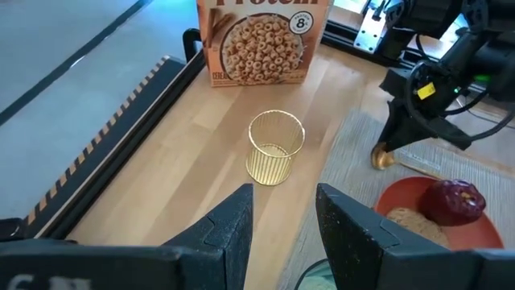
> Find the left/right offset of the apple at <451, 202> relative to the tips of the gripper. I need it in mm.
263 to the right
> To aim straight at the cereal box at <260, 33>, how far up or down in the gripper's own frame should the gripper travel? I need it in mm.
89 up
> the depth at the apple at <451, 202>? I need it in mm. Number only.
367
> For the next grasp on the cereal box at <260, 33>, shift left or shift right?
left
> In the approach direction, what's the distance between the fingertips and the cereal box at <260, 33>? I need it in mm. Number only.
405
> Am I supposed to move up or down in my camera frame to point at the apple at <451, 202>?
down
